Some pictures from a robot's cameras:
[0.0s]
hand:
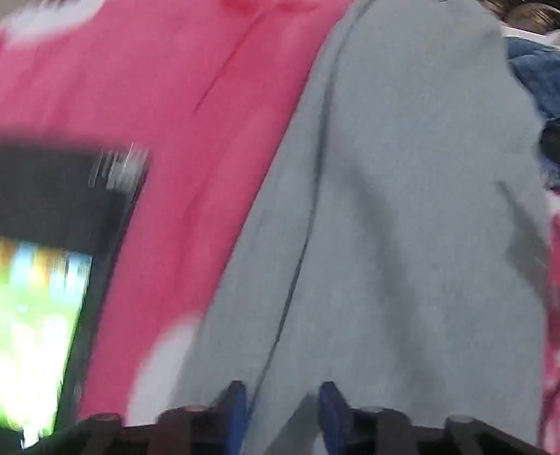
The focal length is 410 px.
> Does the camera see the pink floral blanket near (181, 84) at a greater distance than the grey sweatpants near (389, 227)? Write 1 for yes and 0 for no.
1
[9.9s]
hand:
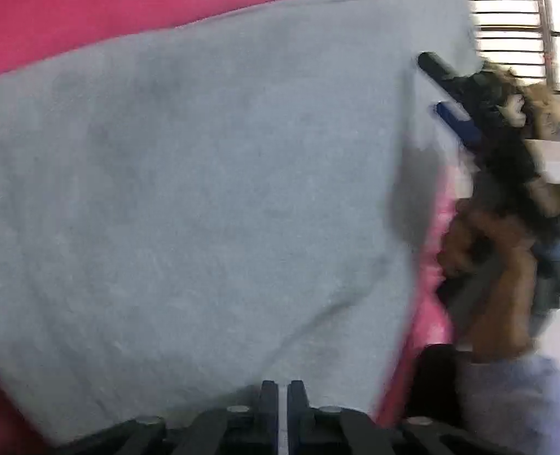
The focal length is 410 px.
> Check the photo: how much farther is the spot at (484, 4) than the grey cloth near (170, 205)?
Depth difference is 2.641 m.
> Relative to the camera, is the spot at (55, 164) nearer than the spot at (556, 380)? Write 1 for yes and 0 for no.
1
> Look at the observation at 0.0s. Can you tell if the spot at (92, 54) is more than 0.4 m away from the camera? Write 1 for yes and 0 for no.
0
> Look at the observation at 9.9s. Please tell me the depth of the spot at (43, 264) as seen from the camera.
That's 0.084 m.
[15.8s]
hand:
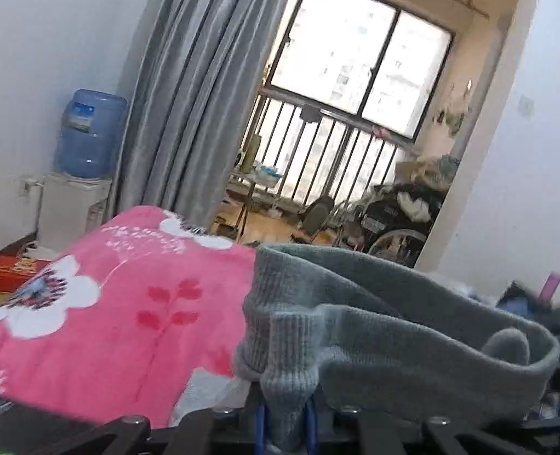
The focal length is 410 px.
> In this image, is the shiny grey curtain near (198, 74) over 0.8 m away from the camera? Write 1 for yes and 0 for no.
1
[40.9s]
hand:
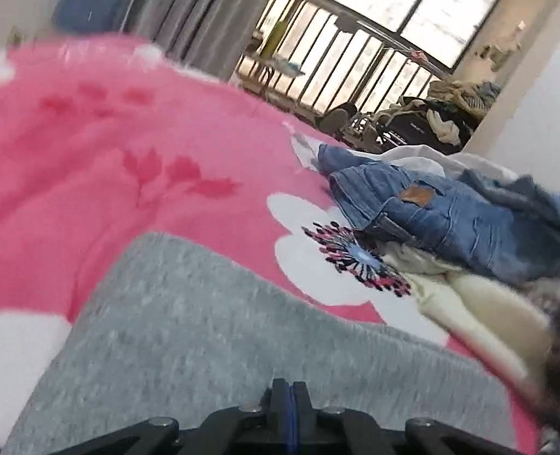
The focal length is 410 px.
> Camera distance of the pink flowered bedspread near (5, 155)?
I'd say 0.262 m.
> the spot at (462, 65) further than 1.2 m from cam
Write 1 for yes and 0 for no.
1
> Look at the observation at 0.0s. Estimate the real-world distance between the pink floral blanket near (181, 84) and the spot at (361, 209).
Estimated: 0.140 m.
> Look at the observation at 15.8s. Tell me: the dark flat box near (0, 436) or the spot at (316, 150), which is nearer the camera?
The dark flat box near (0, 436), by the look of it.
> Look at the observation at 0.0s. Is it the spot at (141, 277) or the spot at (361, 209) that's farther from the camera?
The spot at (361, 209).
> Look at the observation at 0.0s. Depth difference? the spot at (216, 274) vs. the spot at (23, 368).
It's 0.049 m deeper.
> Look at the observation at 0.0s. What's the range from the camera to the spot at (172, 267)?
That's 0.177 m.
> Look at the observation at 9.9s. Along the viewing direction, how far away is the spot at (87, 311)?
About 0.091 m.
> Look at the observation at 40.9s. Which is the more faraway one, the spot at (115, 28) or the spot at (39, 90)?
Looks like the spot at (115, 28).
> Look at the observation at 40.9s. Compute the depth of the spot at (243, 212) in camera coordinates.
The spot at (243, 212) sits about 0.369 m away.
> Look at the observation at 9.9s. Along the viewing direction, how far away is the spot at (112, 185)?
Close to 0.099 m.
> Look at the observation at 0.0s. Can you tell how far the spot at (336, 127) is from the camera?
I'd estimate 0.239 m.
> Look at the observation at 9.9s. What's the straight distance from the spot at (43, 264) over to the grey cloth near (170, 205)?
~0.039 m
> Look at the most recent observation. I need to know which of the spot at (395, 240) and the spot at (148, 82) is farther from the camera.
Farther: the spot at (148, 82)
